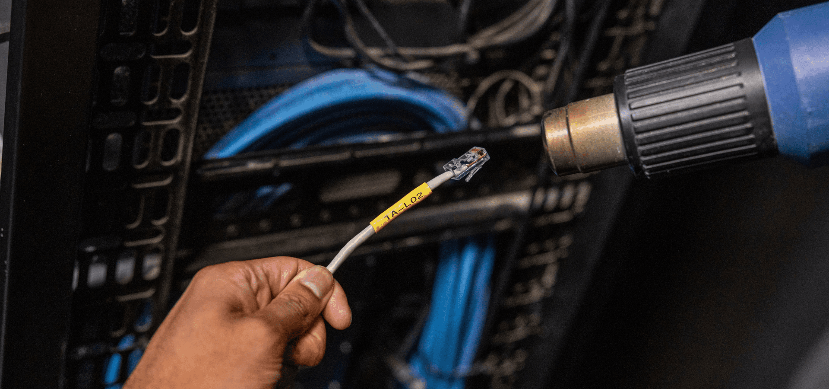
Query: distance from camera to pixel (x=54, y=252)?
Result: Roughly 18.8 inches.
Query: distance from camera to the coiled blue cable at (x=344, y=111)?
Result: Roughly 24.5 inches.
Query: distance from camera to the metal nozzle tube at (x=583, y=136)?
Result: Roughly 13.8 inches.
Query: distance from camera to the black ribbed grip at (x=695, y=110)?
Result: Roughly 13.6 inches.
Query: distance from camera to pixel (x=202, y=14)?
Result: Roughly 18.1 inches.
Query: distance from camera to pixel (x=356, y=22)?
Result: Roughly 23.6 inches.
